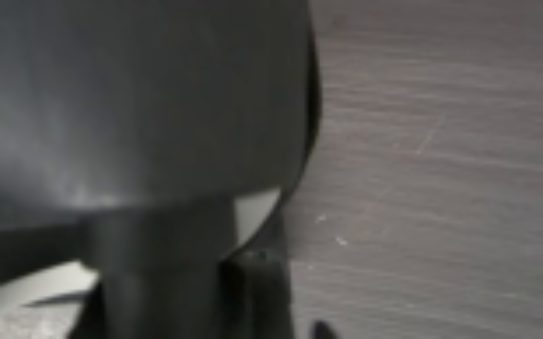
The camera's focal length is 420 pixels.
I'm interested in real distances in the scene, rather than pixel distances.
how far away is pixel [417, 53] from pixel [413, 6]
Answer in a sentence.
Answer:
The actual distance between pixel [413, 6] and pixel [417, 53] is close to 2.8 cm.
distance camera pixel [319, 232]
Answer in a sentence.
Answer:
The range from the camera to pixel [319, 232] is 27.2 cm.
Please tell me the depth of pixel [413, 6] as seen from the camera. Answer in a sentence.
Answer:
Along the camera's viewing axis, pixel [413, 6] is 26.2 cm out.
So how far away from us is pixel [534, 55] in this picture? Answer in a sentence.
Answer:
The distance from the camera to pixel [534, 55] is 26.8 cm.
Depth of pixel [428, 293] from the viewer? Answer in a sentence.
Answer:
Judging by eye, pixel [428, 293] is 27.7 cm from the camera.
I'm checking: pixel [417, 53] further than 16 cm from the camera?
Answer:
yes
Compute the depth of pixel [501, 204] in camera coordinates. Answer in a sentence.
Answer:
The camera is separated from pixel [501, 204] by 27.4 cm.
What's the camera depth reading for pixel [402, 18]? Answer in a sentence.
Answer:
In this image, the depth of pixel [402, 18] is roughly 26.3 cm.
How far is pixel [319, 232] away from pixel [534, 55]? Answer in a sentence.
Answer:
A string stretched from pixel [319, 232] to pixel [534, 55] would measure 16.2 cm.
